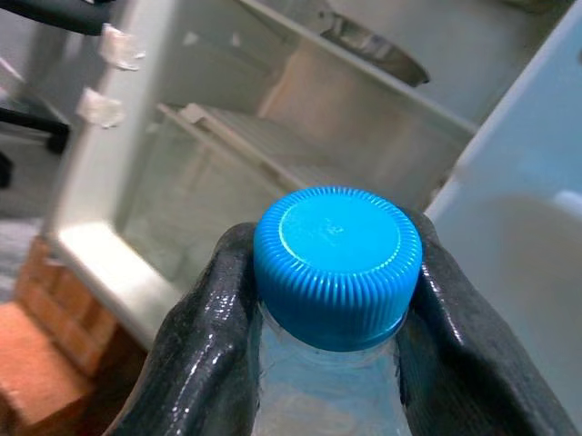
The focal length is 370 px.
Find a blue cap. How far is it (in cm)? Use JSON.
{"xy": [338, 252], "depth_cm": 6.5}
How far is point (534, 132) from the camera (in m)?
0.155
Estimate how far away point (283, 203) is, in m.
0.077
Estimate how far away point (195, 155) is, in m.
0.506
